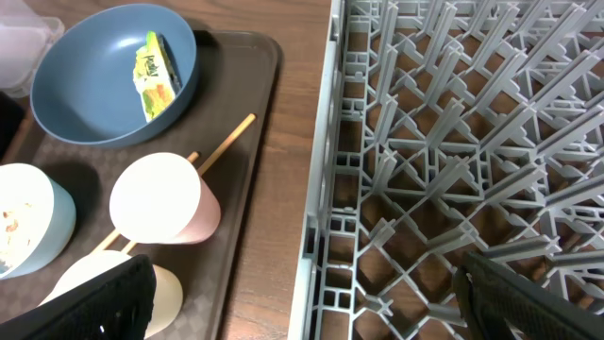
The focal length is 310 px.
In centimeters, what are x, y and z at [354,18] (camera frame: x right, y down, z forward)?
(7.0, -19.1, 38.8)

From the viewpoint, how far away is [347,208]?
29.2cm

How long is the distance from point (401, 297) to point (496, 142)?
17.0 cm

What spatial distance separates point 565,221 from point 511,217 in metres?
0.050

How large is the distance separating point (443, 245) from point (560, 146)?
0.150 metres

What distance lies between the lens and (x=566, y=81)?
0.904ft

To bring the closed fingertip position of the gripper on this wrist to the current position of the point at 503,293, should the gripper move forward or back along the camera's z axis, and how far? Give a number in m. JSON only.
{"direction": "back", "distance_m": 0.022}

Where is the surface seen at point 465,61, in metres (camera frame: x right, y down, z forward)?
(0.192, -0.123, 0.349)

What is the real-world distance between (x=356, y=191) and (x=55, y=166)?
14.25 inches

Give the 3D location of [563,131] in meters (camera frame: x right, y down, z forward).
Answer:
(0.234, -0.032, 0.267)

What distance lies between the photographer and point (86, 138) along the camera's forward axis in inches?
14.06

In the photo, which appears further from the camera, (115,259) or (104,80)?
(104,80)

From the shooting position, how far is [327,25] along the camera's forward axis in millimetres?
411

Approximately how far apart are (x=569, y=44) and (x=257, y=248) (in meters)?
0.411

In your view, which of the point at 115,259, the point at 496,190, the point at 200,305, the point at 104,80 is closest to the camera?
the point at 115,259

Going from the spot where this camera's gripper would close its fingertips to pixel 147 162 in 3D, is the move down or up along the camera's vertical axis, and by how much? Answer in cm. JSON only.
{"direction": "up", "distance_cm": 4.0}

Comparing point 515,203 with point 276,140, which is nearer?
point 515,203

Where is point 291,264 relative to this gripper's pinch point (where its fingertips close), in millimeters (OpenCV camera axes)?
(-7, 59, 205)

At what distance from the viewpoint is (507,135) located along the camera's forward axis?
27.1 cm

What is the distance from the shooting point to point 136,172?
10.12 inches

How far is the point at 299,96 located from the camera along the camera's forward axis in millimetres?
373

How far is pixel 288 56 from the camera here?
1.307ft

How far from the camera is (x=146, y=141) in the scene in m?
0.370

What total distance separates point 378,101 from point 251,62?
0.173 meters

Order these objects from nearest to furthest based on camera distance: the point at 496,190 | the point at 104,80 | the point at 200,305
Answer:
1. the point at 496,190
2. the point at 200,305
3. the point at 104,80

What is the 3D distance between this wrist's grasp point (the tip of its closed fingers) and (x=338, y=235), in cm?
20.5
